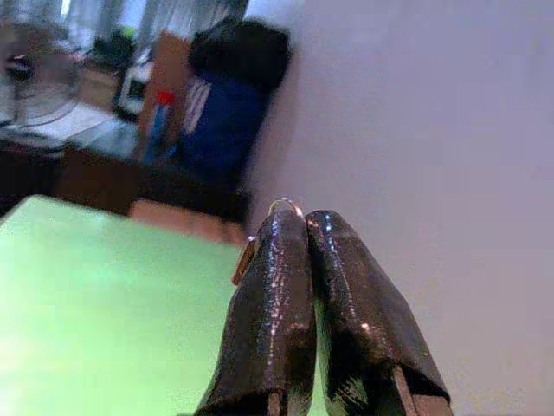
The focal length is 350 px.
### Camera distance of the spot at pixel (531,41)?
0.332 m

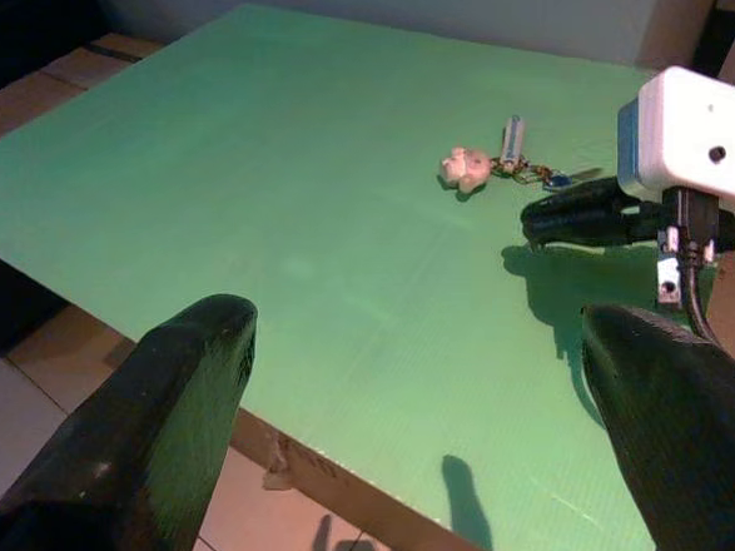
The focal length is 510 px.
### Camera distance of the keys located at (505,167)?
0.374 m

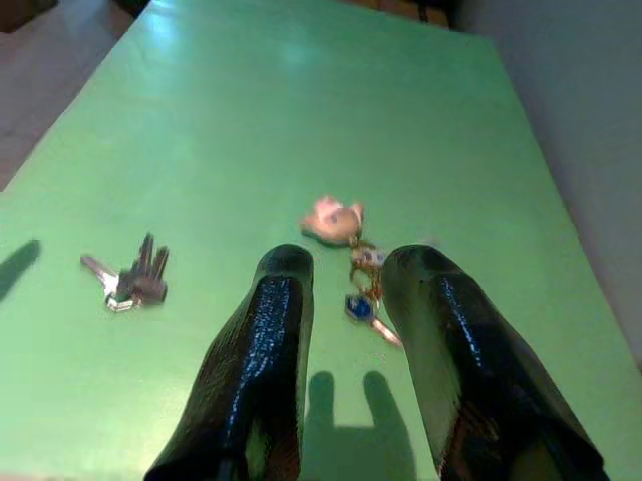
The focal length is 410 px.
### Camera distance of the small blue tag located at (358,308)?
0.251 m

